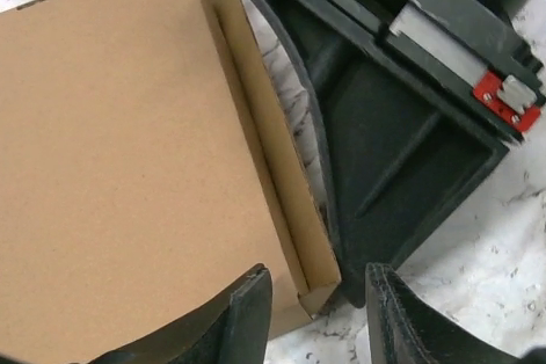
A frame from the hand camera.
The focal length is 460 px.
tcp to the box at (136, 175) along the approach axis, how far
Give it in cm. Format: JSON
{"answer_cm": 4.9}
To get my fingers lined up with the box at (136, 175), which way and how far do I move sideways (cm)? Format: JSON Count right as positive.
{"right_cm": -7.4}
